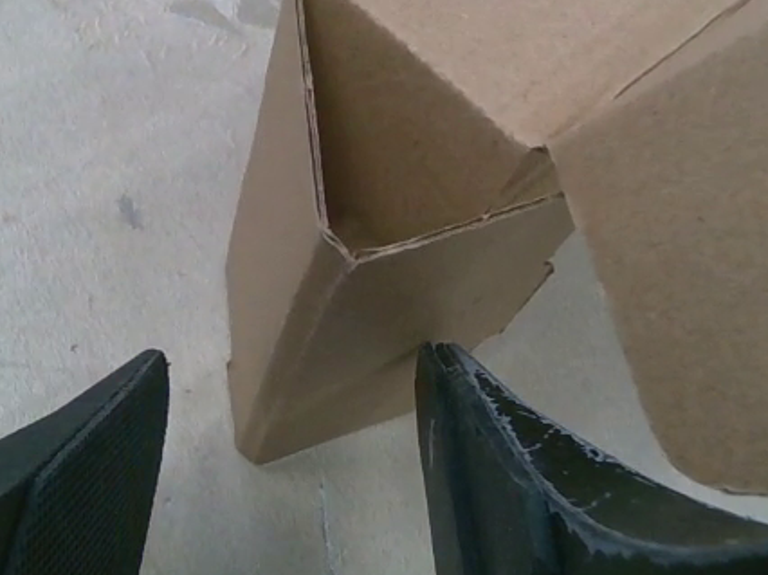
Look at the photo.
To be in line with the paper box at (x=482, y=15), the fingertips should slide 2.9 centimetres to the right.
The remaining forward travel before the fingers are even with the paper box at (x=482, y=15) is 2.2 centimetres.
